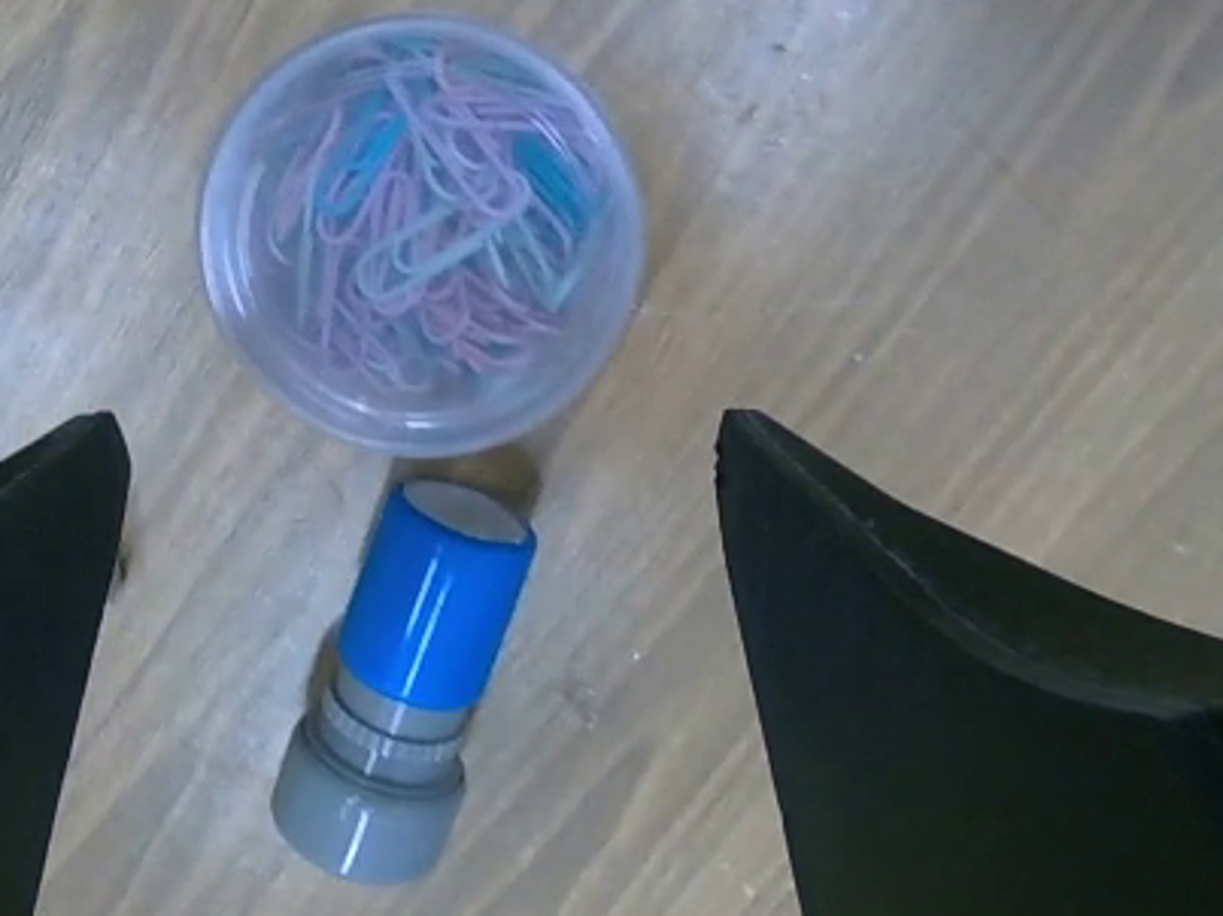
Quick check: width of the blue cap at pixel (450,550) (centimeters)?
2.6 centimeters.
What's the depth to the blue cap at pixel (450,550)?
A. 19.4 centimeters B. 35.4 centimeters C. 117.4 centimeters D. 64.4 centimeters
A
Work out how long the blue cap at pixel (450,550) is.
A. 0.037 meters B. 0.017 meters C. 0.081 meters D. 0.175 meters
A
